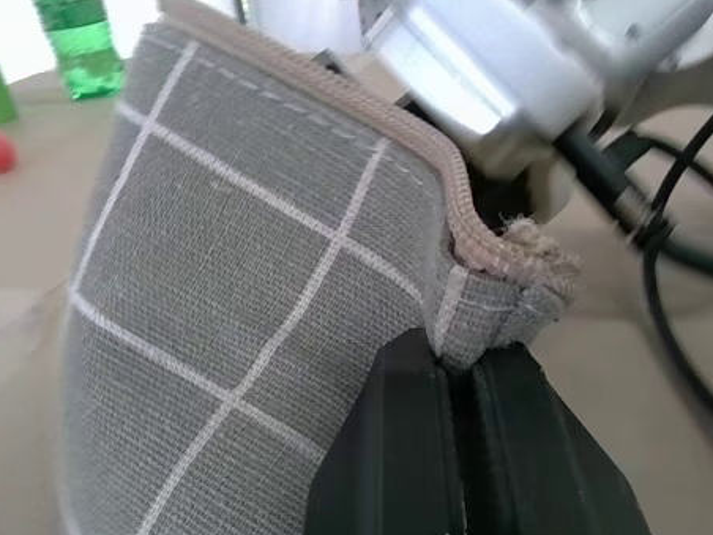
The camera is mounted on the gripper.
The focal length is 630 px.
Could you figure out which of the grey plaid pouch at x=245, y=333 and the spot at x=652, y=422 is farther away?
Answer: The more distant is the spot at x=652, y=422.
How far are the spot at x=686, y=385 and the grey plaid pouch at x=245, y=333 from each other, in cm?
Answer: Best guess: 15.3 cm.
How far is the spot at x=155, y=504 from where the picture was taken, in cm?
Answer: Looks like 10.3 cm.
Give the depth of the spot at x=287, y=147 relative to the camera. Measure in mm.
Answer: It's about 113 mm away.
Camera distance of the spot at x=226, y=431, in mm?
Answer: Maybe 103 mm.
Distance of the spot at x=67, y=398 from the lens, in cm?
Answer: Depth: 11.6 cm.
